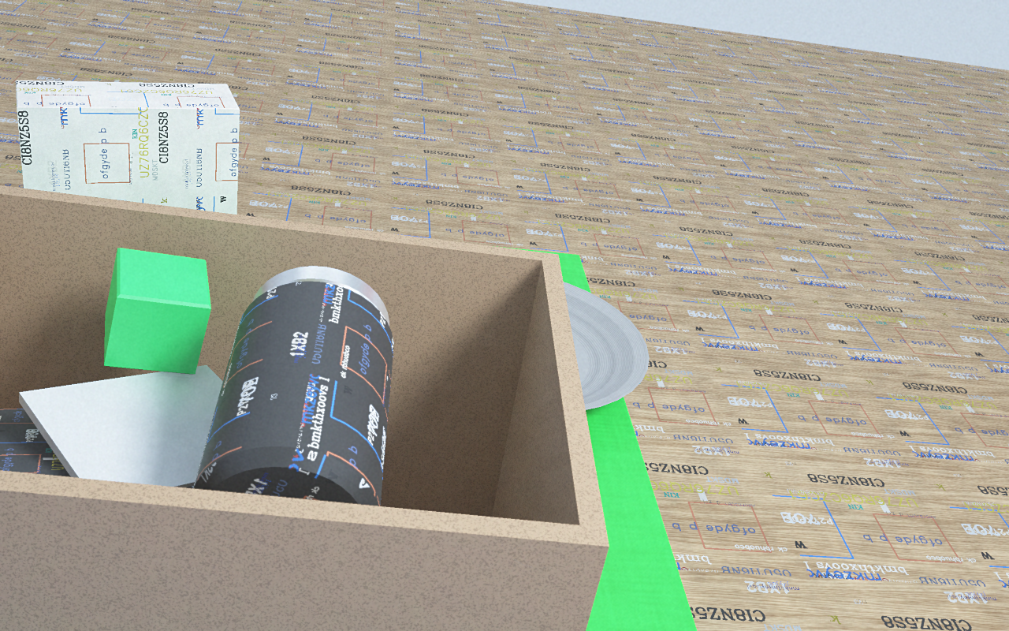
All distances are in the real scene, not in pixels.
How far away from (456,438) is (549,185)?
94.05 inches

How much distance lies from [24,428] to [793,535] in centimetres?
153.5

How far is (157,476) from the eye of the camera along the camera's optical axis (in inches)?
19.66

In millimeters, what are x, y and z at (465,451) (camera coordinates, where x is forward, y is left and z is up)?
(708, 27, -94)

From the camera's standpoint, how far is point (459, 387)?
0.681 metres

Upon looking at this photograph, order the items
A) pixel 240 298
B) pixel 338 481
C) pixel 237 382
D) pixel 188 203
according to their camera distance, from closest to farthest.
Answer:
pixel 338 481
pixel 237 382
pixel 240 298
pixel 188 203

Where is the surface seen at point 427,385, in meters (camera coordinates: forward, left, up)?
(0.679, 0.051, -0.046)

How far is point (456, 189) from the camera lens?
9.546 ft

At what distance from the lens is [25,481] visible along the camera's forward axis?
1.319 feet

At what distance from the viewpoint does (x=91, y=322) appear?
2.119 ft

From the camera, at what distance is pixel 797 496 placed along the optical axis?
1.938 meters

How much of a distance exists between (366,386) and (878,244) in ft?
9.280

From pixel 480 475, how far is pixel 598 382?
8.87 inches

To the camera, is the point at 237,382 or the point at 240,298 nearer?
the point at 237,382

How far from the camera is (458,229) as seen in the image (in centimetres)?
269.0

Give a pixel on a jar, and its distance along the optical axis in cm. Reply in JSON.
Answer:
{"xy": [304, 393], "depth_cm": 45.8}

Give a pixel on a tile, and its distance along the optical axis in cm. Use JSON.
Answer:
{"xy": [129, 425], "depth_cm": 53.3}

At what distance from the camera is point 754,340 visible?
95.66 inches

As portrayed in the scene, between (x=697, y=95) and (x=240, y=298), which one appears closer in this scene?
(x=240, y=298)
